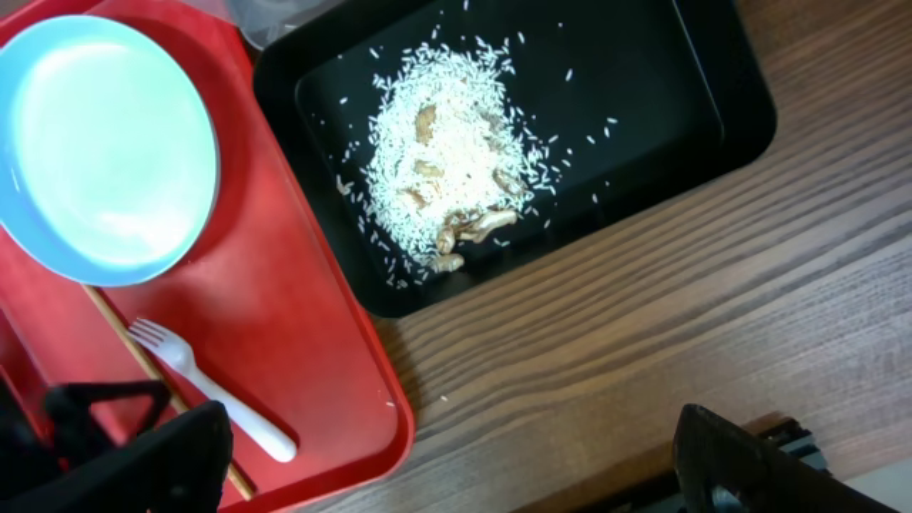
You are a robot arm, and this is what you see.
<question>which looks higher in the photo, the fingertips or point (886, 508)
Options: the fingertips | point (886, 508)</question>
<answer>the fingertips</answer>
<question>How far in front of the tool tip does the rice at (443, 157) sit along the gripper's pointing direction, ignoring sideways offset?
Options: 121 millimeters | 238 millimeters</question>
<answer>238 millimeters</answer>
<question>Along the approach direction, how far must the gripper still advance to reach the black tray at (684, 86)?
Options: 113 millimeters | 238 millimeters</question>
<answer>238 millimeters</answer>
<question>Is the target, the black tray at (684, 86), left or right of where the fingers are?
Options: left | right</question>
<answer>right</answer>
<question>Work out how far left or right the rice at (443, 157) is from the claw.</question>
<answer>left by 7 millimeters</answer>
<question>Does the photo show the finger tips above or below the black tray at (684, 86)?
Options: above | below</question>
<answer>below</answer>
